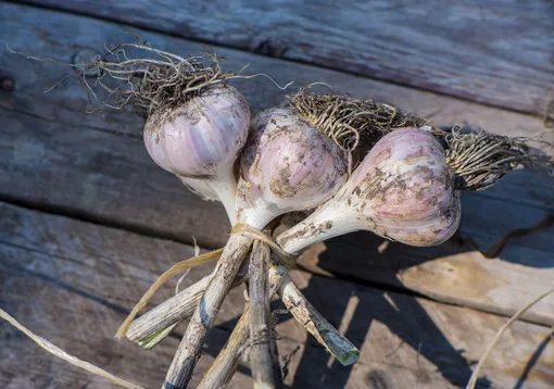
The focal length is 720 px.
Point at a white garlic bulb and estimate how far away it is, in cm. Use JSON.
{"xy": [202, 140], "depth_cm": 34.7}
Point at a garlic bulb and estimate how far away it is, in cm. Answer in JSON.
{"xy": [389, 196], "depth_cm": 34.6}
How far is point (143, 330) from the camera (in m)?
0.386
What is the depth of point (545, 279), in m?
0.426
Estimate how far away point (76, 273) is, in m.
0.433
